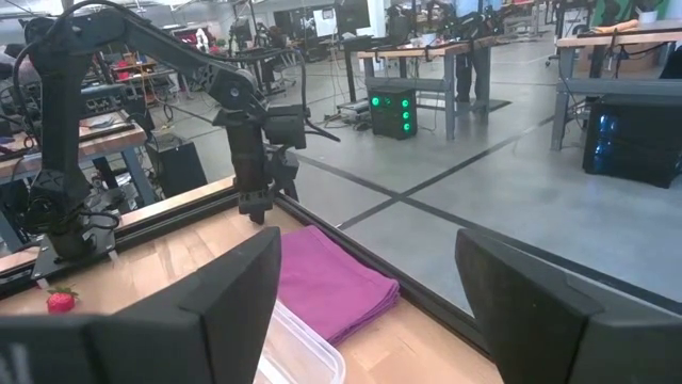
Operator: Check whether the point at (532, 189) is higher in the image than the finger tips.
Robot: Yes.
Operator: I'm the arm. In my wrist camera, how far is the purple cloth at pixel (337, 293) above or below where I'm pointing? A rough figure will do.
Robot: Down by 23 cm.
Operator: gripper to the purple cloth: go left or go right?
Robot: Left.
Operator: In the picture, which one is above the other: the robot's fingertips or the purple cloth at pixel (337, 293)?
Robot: The robot's fingertips.
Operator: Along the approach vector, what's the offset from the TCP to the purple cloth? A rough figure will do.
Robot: Around 27 cm.
